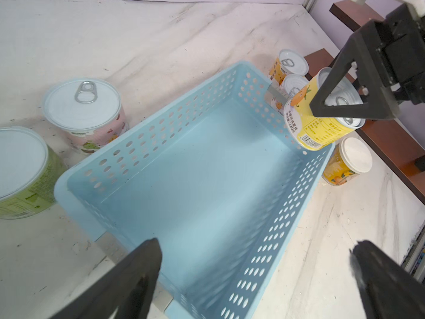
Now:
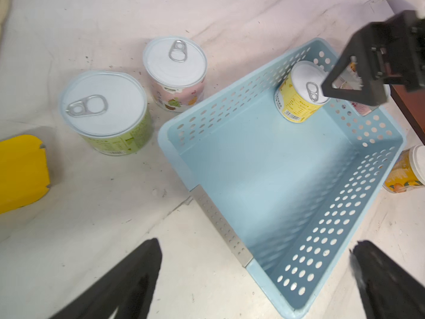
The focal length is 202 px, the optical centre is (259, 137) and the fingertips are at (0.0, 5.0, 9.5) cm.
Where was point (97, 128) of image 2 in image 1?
out of view
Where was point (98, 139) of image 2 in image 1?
out of view
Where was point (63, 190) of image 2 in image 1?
out of view
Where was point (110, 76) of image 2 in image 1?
out of view
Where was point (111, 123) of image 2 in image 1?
[2, 184]
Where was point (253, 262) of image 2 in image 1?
[174, 306]
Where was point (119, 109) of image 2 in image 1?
[13, 167]
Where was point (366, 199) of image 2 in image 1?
[299, 206]
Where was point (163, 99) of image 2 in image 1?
[77, 144]
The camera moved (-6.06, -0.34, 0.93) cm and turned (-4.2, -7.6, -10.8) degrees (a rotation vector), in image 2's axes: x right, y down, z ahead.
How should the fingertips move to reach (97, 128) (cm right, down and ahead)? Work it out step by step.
Match in image 1: out of view, so can't triangulate
Estimated depth ≈ 19.8 cm
Right of the camera = (x - centre x) * depth / focal length = (97 - 259) * 19.8 / 202 = -15.9 cm
Down from the camera = (y - centre y) * depth / focal length = (128 - 137) * 19.8 / 202 = -0.9 cm
Offset = (right, down, depth) - fingertips = (-15.9, -0.9, 19.8) - (0.0, 5.0, 9.5) = (-15.9, -5.9, 10.3) cm
Would the fingertips close on that exact spot? no
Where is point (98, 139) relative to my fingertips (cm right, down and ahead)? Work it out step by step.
Match in image 1: out of view, so can't triangulate
Estimated depth ≈ 19.7 cm
Right of the camera = (x - centre x) * depth / focal length = (98 - 259) * 19.7 / 202 = -15.7 cm
Down from the camera = (y - centre y) * depth / focal length = (139 - 137) * 19.7 / 202 = 0.2 cm
Offset = (right, down, depth) - fingertips = (-15.7, 0.2, 19.7) - (0.0, 5.0, 9.5) = (-15.7, -4.8, 10.2) cm
Would the fingertips close on that exact spot? no
